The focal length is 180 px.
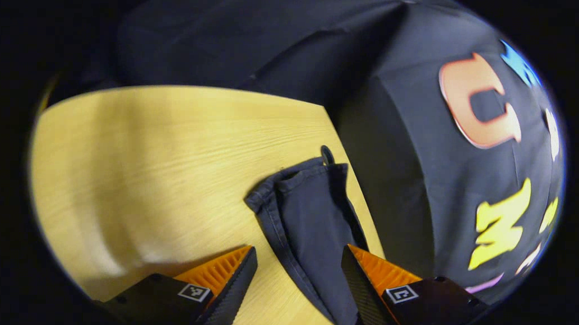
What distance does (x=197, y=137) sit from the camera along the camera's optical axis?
5.30 inches

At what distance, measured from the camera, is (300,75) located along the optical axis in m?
0.49

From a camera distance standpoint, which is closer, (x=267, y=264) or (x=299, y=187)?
(x=267, y=264)

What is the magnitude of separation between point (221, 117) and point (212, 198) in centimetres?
8.9

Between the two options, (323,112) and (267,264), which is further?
(323,112)

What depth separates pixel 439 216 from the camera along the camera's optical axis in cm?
34.4

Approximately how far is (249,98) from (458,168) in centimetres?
49.3

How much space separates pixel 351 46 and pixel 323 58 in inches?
3.70

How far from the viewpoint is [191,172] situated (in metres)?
0.12

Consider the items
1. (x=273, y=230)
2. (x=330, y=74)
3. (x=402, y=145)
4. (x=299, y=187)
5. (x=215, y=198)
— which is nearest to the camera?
(x=215, y=198)

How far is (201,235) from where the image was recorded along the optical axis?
10.7 centimetres

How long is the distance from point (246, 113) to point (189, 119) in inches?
3.05

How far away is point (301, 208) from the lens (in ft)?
0.62

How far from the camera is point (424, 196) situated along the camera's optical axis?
0.36m

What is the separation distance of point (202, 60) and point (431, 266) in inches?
40.40

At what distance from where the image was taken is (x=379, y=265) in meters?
0.09

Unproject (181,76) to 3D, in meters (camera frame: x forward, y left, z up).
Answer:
(0.398, 0.319, 0.294)

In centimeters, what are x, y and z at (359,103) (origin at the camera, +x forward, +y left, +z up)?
(42.9, -18.2, 18.2)

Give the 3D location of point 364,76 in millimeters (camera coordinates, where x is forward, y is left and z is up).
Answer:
(398, -192, 266)

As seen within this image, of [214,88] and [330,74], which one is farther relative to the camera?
[330,74]

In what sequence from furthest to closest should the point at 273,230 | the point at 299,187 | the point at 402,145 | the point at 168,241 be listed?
the point at 402,145 → the point at 299,187 → the point at 273,230 → the point at 168,241

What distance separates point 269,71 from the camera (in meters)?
0.51

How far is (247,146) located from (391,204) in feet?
1.44
